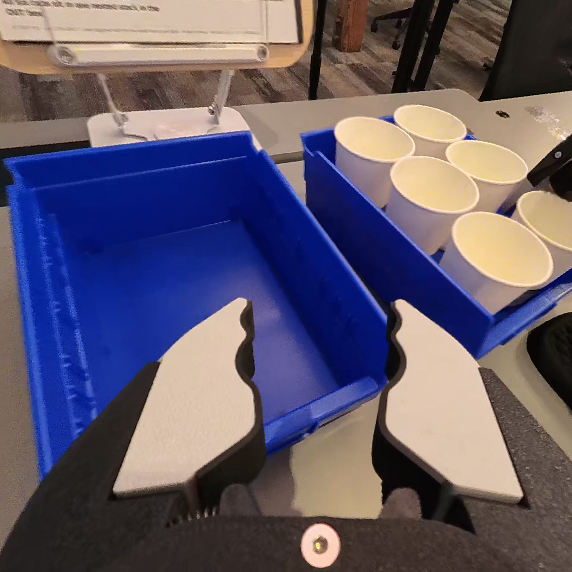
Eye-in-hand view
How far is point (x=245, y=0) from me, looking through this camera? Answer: 38.8 centimeters
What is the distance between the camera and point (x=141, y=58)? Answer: 36.4 centimeters
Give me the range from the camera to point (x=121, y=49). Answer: 35.7 centimeters
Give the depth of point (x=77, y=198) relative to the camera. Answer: 34.2 centimeters
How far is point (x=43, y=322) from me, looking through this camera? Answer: 22.4 centimeters
